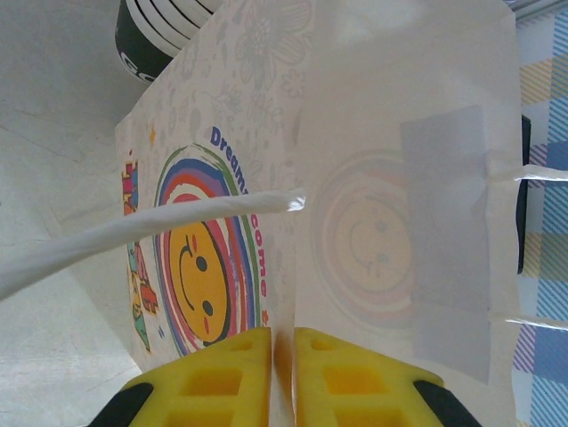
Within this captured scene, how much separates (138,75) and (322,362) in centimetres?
30.4

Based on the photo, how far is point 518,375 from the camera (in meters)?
0.659

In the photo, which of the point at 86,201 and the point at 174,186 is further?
the point at 86,201

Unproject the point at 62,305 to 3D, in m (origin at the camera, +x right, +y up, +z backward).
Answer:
(-0.180, -0.075, -0.280)

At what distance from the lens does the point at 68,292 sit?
282mm

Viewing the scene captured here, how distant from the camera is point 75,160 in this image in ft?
0.933

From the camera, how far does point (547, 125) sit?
68.7 centimetres

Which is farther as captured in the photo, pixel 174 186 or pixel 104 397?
pixel 104 397

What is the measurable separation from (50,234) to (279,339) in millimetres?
262

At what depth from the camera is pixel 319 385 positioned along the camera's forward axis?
6.3 centimetres

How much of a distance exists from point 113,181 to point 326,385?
289 mm

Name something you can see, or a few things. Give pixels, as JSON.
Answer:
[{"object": "paper handle", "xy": [150, 231]}]

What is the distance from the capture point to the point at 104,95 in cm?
29.7

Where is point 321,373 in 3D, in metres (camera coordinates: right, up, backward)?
(0.007, -0.031, -0.067)

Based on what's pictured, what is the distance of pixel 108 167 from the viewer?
0.298 m

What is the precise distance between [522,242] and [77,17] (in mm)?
750

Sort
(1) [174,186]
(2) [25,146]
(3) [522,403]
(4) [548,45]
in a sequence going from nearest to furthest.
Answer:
(1) [174,186] < (2) [25,146] < (3) [522,403] < (4) [548,45]

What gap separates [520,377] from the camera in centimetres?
65.6
